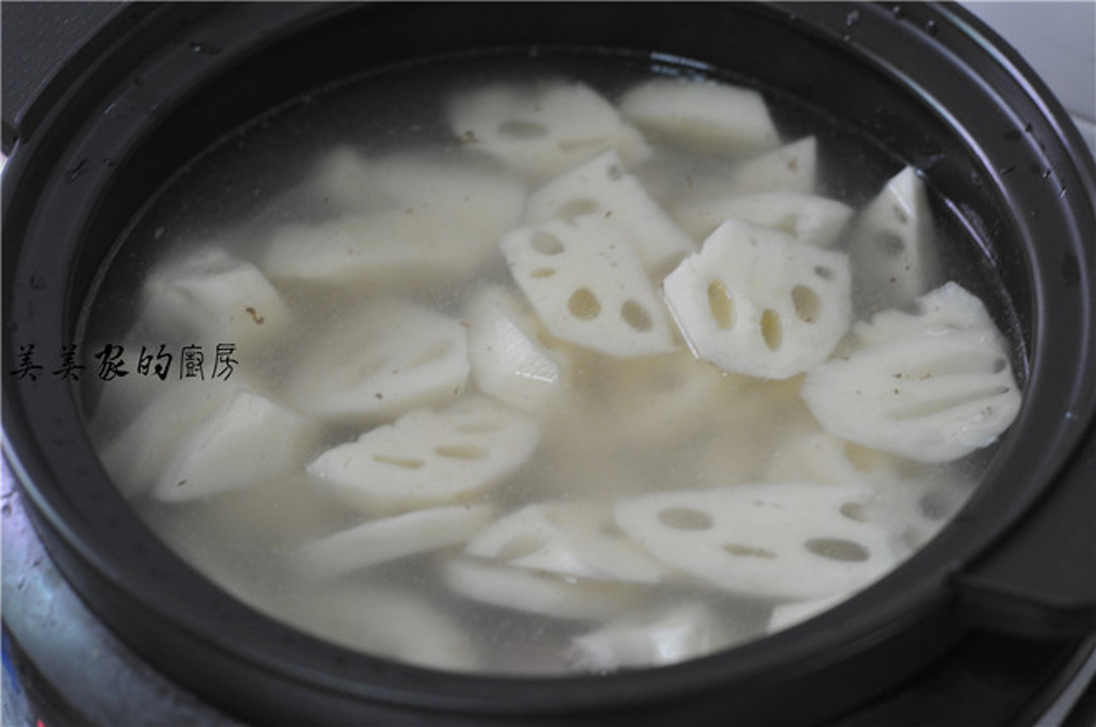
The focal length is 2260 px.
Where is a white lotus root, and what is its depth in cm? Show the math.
Position in the image: (762, 536)
Edges: (617, 522), (895, 555)
Span in the image = sqrt((895 - 617)^2 + (555 - 522)^2) = 280 px
Actual span ≈ 6.3 cm
Distance = focal length * actual span / span in the image = 2260 * 6.3 / 280 = 50.9 cm
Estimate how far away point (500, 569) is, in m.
0.50
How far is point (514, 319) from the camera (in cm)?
55.7
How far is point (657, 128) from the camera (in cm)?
62.4
